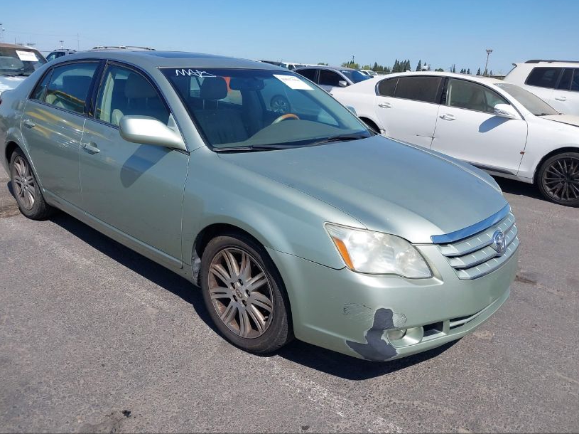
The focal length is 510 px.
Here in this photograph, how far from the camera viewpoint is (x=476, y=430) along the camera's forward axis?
8.07ft

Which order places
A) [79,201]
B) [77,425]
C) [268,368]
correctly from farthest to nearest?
[79,201] > [268,368] > [77,425]

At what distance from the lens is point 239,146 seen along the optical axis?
3.20m

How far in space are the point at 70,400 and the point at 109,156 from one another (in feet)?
5.57

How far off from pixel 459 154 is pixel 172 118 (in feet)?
16.9

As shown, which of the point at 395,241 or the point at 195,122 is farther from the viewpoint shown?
the point at 195,122

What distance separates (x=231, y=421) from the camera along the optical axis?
8.02 ft

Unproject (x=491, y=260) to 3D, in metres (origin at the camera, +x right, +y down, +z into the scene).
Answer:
(1.10, 0.23, 2.78)

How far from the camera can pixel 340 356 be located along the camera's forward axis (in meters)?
3.05

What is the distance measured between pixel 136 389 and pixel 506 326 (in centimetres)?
239

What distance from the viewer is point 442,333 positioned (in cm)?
264

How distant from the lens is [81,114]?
3.98 m

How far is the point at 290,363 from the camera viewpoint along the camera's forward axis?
295cm

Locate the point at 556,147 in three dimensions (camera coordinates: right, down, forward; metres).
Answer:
(3.45, -0.90, 6.64)

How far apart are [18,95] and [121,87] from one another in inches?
68.3

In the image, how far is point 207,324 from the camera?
3317 mm

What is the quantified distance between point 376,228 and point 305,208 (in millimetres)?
370

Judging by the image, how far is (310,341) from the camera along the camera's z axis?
2680mm

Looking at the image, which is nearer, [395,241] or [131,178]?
[395,241]

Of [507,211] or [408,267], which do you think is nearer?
[408,267]

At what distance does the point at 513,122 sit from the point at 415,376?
512 centimetres

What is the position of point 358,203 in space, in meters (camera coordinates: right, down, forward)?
(0.35, -0.07, 2.64)

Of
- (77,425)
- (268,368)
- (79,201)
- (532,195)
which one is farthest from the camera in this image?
(532,195)
